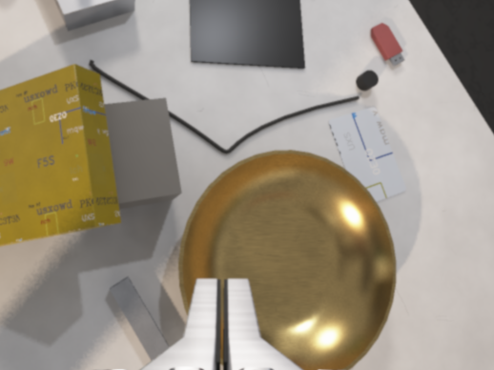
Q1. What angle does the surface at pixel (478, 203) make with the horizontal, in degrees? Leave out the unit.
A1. 0

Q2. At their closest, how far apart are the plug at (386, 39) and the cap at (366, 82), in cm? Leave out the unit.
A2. 3

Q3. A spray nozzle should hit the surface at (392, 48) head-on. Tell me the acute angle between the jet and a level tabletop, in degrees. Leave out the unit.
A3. 90

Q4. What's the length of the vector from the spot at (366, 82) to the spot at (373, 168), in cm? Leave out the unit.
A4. 8

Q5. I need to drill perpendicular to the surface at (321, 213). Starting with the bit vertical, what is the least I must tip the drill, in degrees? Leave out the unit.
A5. 30

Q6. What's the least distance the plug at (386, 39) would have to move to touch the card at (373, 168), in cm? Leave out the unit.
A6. 5

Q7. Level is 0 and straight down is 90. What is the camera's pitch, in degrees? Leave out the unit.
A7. 73

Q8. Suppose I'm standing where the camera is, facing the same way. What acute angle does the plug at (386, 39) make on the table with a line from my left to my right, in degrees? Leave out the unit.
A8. 60

